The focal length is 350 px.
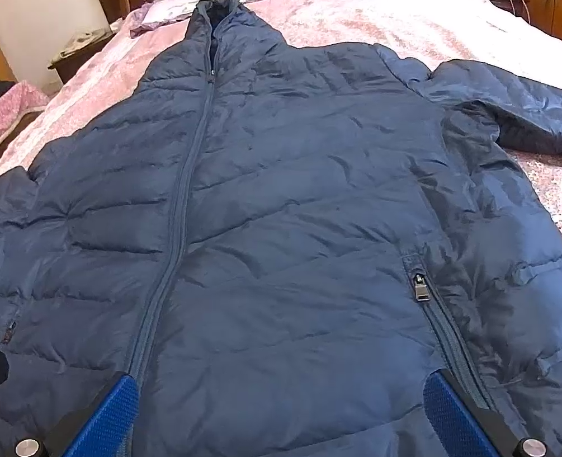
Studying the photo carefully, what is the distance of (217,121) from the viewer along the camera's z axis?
0.382m

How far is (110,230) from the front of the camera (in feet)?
0.928

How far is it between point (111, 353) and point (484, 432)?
0.639 feet

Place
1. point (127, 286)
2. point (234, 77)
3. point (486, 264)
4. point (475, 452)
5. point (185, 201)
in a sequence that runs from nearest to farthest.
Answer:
point (475, 452) → point (486, 264) → point (127, 286) → point (185, 201) → point (234, 77)

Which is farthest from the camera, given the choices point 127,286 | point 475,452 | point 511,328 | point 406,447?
point 127,286

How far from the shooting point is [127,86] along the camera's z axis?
0.727 m

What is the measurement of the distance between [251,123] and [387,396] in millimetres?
294

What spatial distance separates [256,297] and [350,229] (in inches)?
3.15

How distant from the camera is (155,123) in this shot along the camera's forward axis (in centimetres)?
41.3

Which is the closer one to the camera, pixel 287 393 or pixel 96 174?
pixel 287 393

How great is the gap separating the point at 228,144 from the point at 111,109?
10.45 inches

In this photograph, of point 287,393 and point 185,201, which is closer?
point 287,393

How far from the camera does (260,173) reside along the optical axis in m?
0.289

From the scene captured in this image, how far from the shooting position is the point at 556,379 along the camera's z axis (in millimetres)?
128

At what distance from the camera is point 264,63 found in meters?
0.444

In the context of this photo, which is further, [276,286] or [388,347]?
[276,286]

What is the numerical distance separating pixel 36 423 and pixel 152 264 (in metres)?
0.144

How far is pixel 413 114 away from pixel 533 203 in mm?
143

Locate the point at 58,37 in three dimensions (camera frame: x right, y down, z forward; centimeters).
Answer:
(-144.1, -133.7, 169.2)

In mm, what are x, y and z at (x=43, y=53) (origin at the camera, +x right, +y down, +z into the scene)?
(-1593, -1278, 1747)

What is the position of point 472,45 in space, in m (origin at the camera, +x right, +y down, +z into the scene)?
(0.391, -0.401, 0.572)

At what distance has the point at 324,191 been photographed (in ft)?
0.852

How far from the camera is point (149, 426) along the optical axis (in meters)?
0.137
